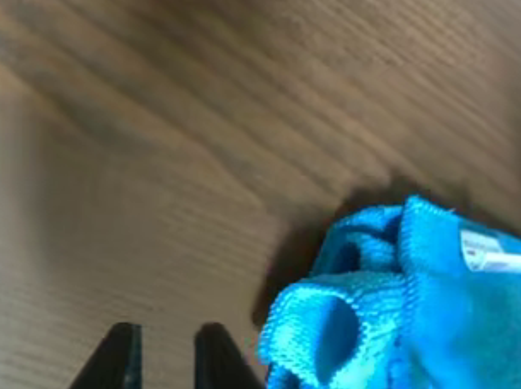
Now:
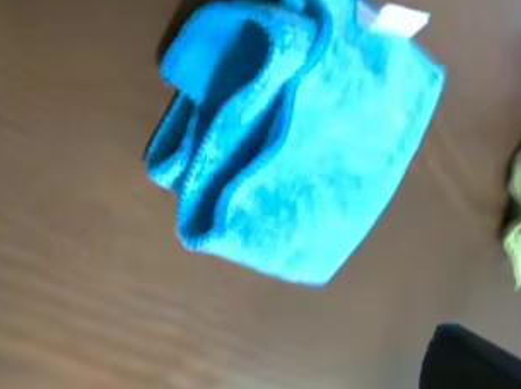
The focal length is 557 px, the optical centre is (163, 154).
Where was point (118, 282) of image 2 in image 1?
out of view
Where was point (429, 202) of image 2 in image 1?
out of view
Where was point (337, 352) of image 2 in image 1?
out of view
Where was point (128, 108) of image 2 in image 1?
hidden
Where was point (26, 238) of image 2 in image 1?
out of view
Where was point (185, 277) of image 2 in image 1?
out of view
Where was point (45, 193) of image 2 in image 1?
out of view
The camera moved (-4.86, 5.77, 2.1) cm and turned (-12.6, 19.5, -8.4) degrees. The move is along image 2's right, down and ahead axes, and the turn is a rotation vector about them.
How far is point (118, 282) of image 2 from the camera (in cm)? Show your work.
In image 1: out of view, so can't triangulate
Depth by eye ≈ 23.4 cm
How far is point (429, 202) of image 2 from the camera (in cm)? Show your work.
In image 1: out of view, so can't triangulate
Depth by eye ≈ 42.0 cm
